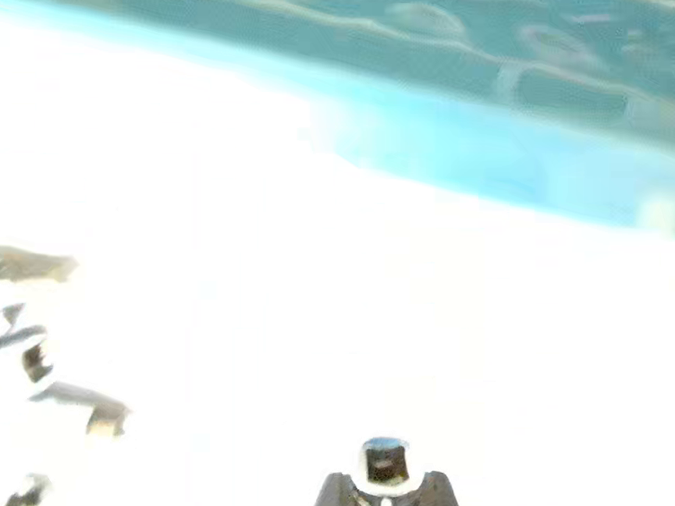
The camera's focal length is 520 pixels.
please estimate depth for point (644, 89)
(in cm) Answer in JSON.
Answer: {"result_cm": 9.4}
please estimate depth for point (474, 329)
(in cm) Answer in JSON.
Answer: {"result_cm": 11.8}
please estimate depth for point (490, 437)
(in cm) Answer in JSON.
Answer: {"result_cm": 13.0}
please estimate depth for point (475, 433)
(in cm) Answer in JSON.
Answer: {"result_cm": 12.9}
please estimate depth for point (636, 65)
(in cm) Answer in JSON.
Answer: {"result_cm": 9.2}
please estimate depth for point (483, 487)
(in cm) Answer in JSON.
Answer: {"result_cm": 13.6}
